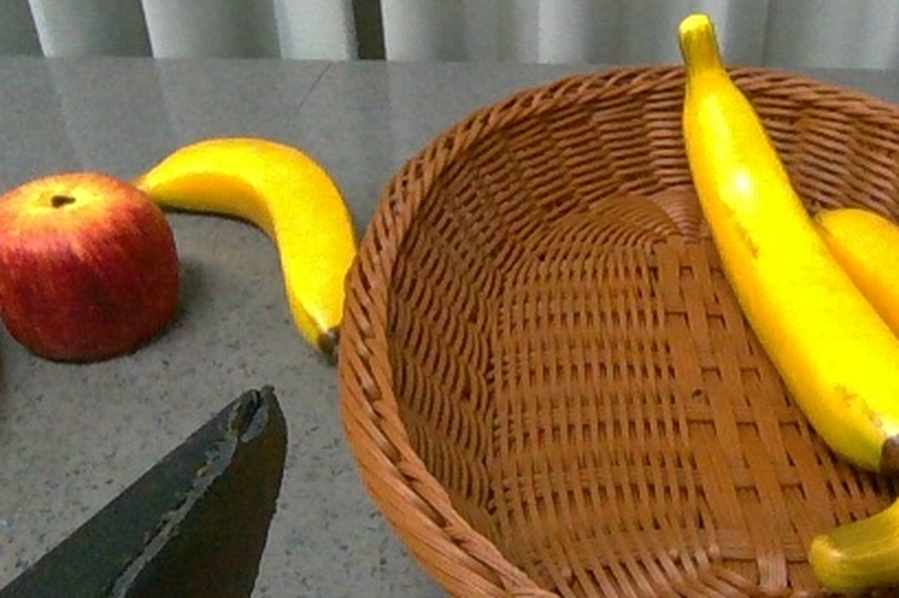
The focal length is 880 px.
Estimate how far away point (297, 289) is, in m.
0.344
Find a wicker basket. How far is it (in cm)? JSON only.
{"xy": [579, 440], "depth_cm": 29.8}
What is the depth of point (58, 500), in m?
0.287
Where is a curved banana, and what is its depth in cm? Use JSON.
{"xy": [267, 183], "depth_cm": 40.6}
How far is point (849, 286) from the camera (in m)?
0.315
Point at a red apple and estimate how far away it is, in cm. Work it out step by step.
Position in the image: (78, 245)
Endpoints: (59, 176), (104, 357)
Size in pixels = √((104 - 59)² + (357 - 176)²) = 187 px
True size ≈ 7.4 cm
Depth = focal length × true size / size in pixels = 880 × 7.4 / 187 = 34.8 cm
